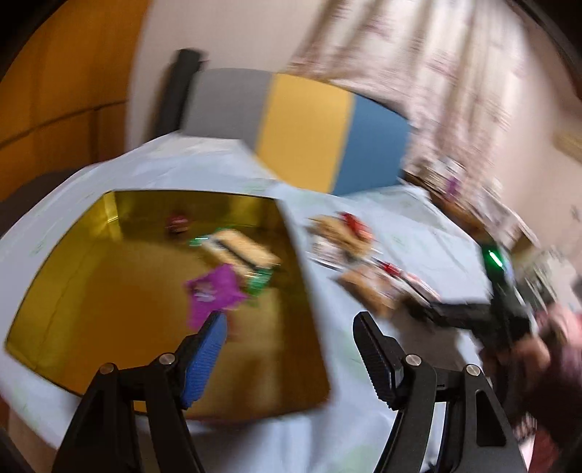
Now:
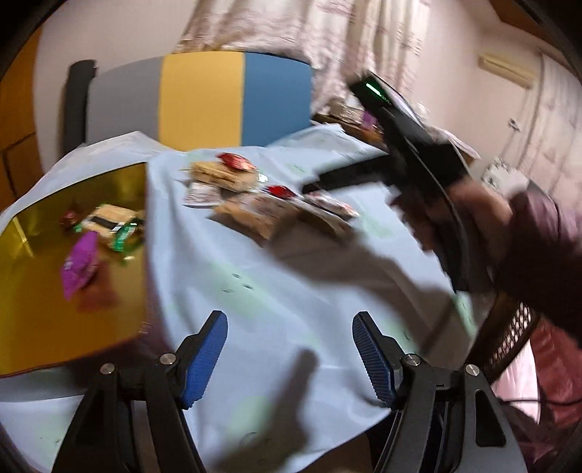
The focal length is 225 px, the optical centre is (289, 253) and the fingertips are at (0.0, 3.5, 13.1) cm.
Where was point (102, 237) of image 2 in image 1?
[239, 274]
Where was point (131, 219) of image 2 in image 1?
[273, 266]
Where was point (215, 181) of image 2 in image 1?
[339, 242]
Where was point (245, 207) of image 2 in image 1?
[371, 284]
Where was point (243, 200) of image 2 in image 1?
[366, 274]
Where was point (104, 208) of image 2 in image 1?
[232, 236]
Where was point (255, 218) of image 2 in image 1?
[379, 297]
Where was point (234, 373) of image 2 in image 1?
[351, 426]
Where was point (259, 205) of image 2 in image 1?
[381, 283]
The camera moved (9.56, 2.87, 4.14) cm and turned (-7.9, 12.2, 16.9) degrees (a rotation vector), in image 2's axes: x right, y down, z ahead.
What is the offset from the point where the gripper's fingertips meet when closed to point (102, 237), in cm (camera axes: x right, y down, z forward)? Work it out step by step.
Same point in image 1: (239, 274)
Lens distortion: too large to triangulate
Depth ≈ 16.8 cm
Right of the camera ≈ -18.9 cm
Down from the camera ≈ -1.6 cm
Offset = (right, down, depth) - fingertips = (-18.9, -1.6, 16.8) - (0.0, 3.5, 13.1) = (-18.9, -5.1, 3.7) cm
Between the fingers? no
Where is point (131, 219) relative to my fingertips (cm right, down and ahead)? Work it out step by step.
Same point in image 1: (273, 266)
Lens distortion: too large to triangulate
Depth ≈ 18.7 cm
Right of the camera ≈ -16.2 cm
Down from the camera ≈ -3.5 cm
Offset = (right, down, depth) - fingertips = (-16.2, -3.5, 18.7) - (0.0, 3.5, 13.1) = (-16.2, -7.0, 5.6) cm
Between the fingers? no
